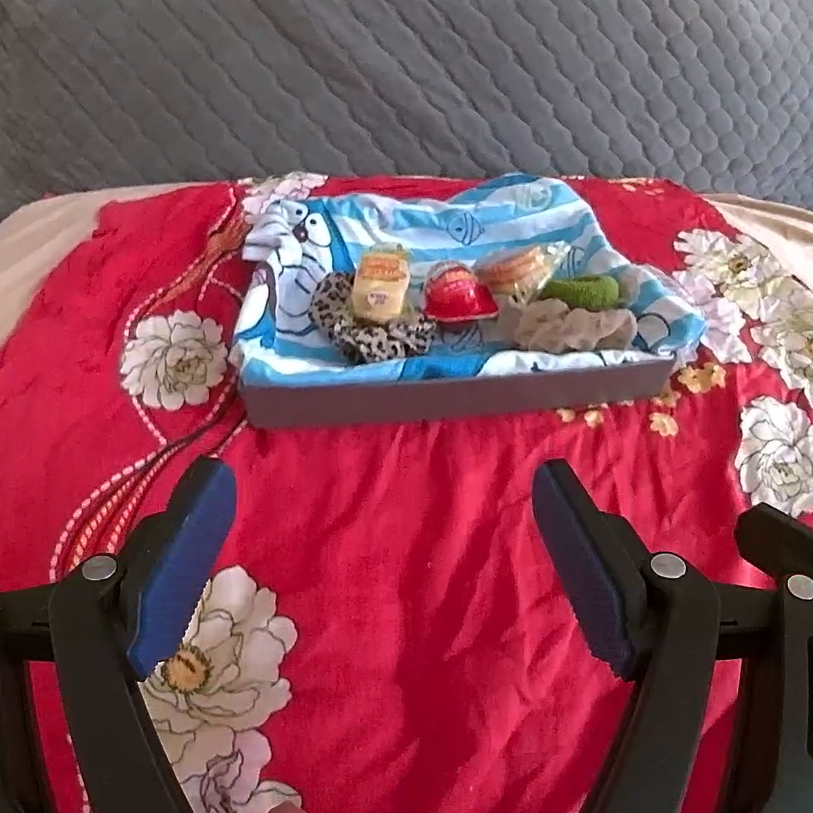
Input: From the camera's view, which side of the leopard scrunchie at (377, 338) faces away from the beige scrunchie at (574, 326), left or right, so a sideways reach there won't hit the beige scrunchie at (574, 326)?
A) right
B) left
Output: B
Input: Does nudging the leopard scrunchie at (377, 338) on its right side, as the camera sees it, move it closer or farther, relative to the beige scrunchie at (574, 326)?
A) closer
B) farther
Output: B
